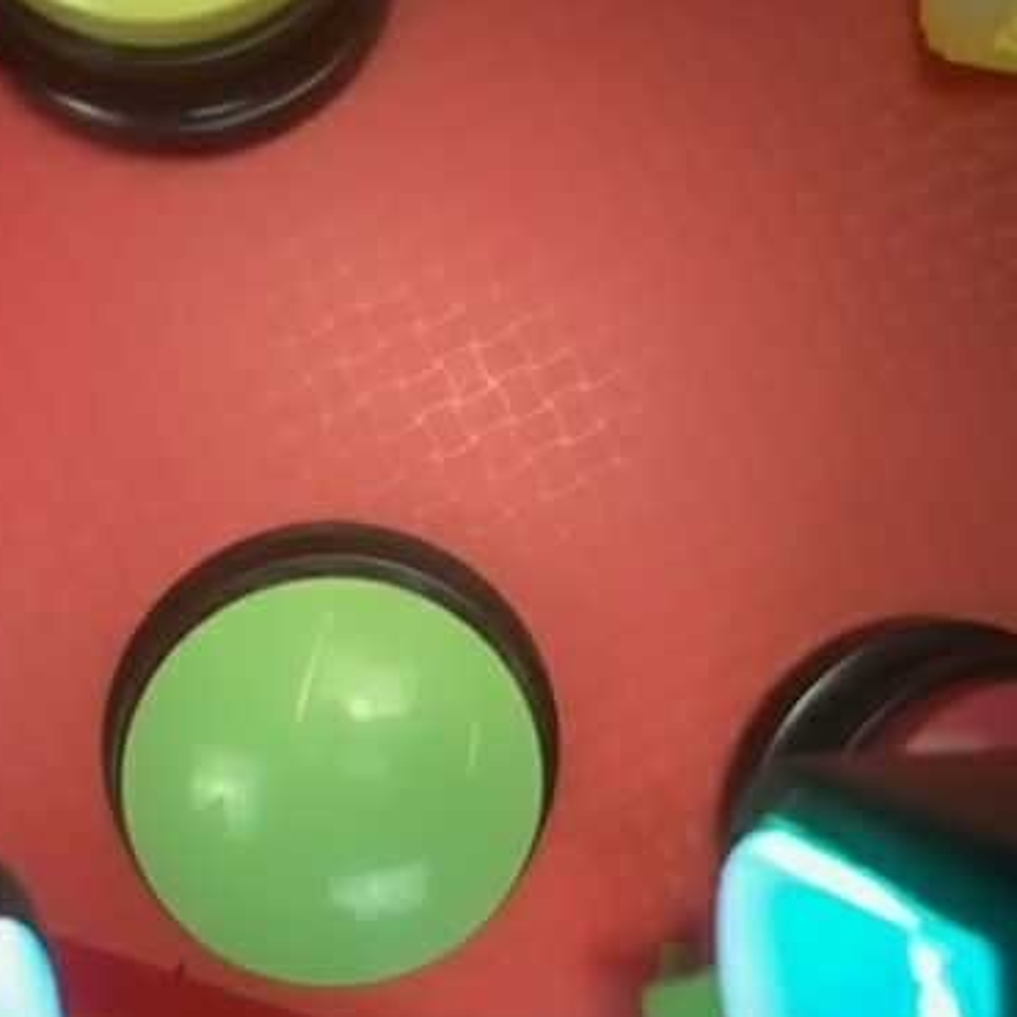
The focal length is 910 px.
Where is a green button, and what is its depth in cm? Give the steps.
Pixel: (332, 784)
Edge pixels: (122, 781), (544, 781)
Apparent span = 544 - 122 = 422 px
Real span ≈ 7.1 cm
Depth = focal length · real span / apparent span = 910 · 7.1 / 422 = 15.3 cm
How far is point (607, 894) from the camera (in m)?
0.189
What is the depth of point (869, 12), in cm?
18.4
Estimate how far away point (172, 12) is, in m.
0.147
